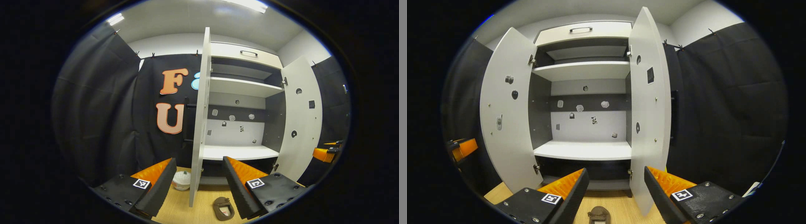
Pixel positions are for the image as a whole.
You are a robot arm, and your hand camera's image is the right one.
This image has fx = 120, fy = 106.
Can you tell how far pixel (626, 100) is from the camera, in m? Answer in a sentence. In camera coordinates, pixel (626, 100) has a depth of 0.730 meters.
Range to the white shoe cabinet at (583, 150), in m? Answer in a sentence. The depth of the white shoe cabinet at (583, 150) is 0.550 meters.
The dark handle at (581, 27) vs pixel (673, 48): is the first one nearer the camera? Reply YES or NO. YES
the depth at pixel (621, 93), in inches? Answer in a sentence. From the viewpoint of this photo, pixel (621, 93) is 30.8 inches away.
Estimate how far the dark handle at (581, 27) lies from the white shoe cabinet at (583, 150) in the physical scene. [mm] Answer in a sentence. The actual distance between the white shoe cabinet at (583, 150) and the dark handle at (581, 27) is close to 725 millimeters.
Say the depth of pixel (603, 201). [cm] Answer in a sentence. The distance between the lens and pixel (603, 201) is 46.1 centimeters.
